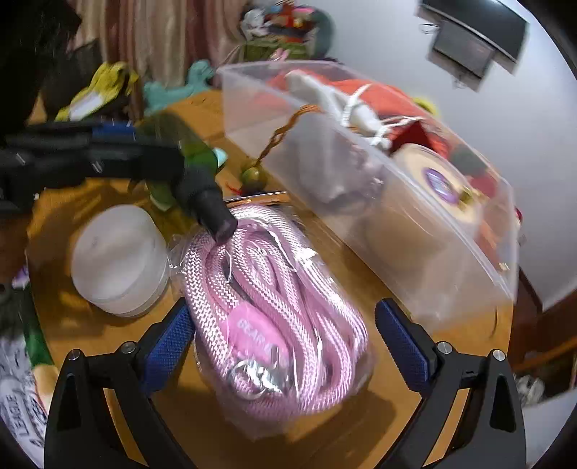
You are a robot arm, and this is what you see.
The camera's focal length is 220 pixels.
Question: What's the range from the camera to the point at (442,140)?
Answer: approx. 169 mm

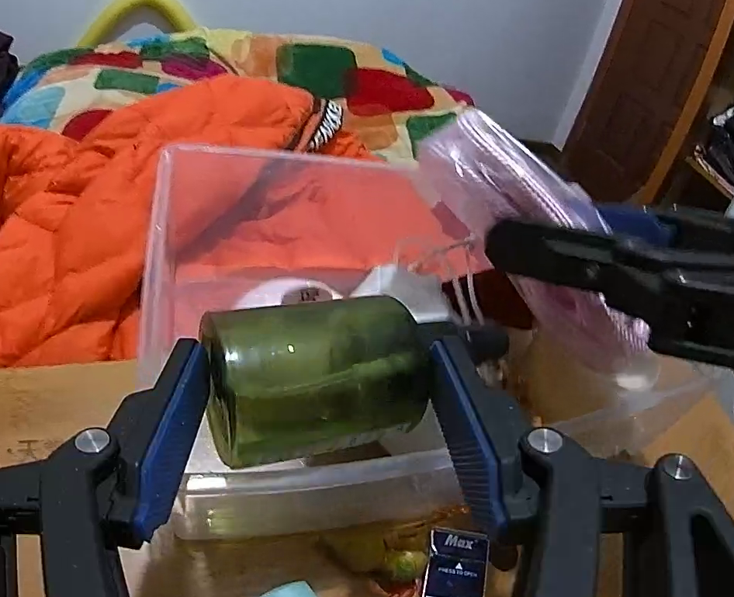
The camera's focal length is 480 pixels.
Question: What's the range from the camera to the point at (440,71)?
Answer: approx. 1912 mm

